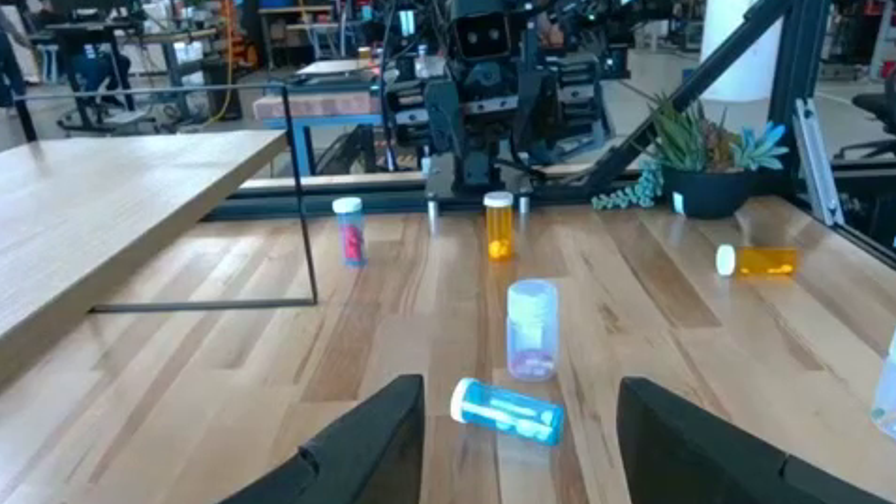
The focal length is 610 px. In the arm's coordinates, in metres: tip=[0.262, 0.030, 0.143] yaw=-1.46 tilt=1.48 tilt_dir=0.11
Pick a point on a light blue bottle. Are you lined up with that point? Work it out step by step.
Light blue bottle: pixel (487, 407)
Going straight down, the gripper lands: below the picture
Error right in the picture ≈ -0.012 m
Error up in the picture ≈ 0.206 m
Picture right, in the arm's axes = (cos(yaw), sin(yaw)) = (cos(-1.46), sin(-1.46)) = (0.111, -0.994)
Picture up, in the arm's axes = (-sin(yaw), cos(yaw)) = (0.994, 0.111)
Move = error right · picture right + error up · picture up = -0.012 · (0.111, -0.994) + 0.206 · (0.994, 0.111) = (0.203, 0.035) m
Goal = tip + move = (0.262, 0.030) + (0.203, 0.035) = (0.465, 0.065) m
Distance to move = √(0.203² + 0.035²) = 0.206 m
Lined up (within 0.02 m)? 0.206 ≥ 0.02, so no
